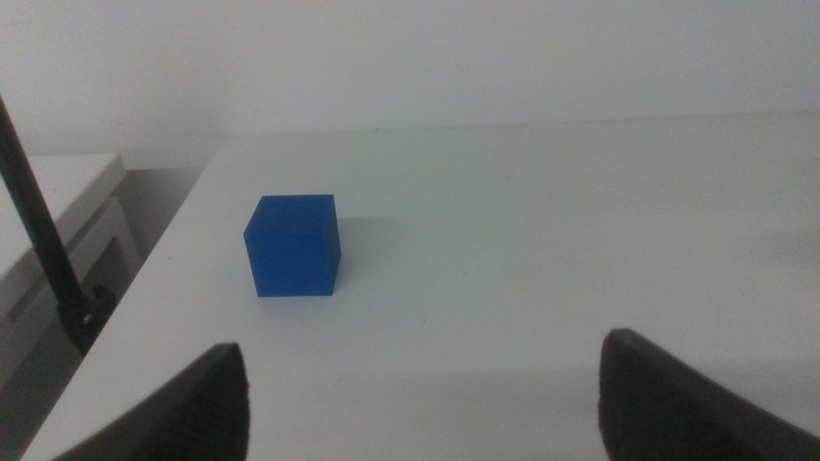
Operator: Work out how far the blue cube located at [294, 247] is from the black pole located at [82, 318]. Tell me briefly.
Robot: About 0.18 m apart.
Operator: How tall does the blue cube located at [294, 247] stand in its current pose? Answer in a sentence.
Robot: I'd say 0.06 m.
